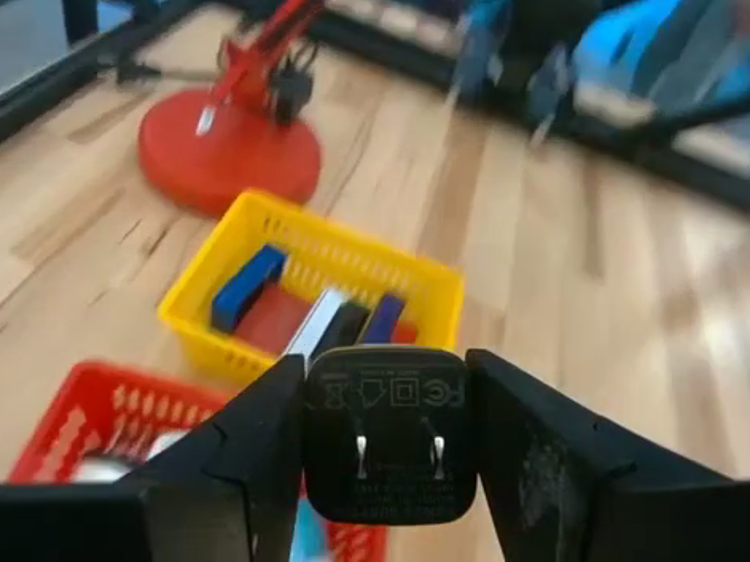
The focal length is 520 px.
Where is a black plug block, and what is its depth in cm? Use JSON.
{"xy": [386, 435], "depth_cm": 9.3}
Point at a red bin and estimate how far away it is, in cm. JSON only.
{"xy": [125, 427], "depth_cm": 25.7}
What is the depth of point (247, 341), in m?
0.306
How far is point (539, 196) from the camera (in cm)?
51.6
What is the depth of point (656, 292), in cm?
46.3
